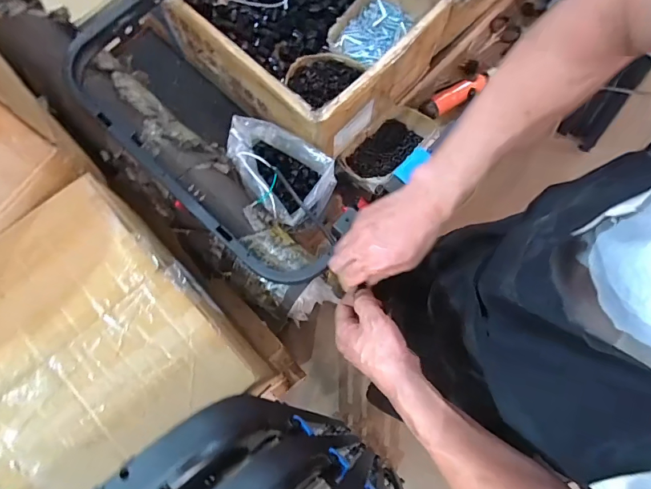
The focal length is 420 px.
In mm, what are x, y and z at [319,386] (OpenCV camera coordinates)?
(-18, 457, 1312)

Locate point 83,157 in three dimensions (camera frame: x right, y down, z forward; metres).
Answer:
(-0.334, -0.118, 0.591)

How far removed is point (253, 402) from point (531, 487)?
11.14 inches

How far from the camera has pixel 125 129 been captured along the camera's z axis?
59.9 cm

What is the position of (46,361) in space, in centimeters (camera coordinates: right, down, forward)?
(-31.1, 13.1, 45.9)

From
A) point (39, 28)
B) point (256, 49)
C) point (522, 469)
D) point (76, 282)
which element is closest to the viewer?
point (522, 469)

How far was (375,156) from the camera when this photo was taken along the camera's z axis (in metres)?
0.816

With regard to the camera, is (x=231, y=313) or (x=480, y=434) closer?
(x=480, y=434)

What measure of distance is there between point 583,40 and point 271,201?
0.420 meters

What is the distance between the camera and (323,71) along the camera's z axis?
795 mm

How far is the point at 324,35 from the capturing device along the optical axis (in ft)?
2.747

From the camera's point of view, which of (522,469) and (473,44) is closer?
(522,469)

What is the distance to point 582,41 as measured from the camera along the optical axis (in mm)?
378

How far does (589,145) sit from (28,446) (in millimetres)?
1697

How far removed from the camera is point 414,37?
686 millimetres

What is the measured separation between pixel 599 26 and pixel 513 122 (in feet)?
0.317

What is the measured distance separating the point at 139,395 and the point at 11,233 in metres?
0.256

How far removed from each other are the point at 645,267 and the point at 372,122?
0.599 m

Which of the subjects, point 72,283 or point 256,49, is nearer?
point 72,283

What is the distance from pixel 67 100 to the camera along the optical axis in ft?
2.045

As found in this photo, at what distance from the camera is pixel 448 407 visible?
43.0 cm

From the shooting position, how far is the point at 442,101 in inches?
34.30

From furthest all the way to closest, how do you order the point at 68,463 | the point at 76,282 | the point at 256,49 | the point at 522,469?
1. the point at 256,49
2. the point at 76,282
3. the point at 68,463
4. the point at 522,469
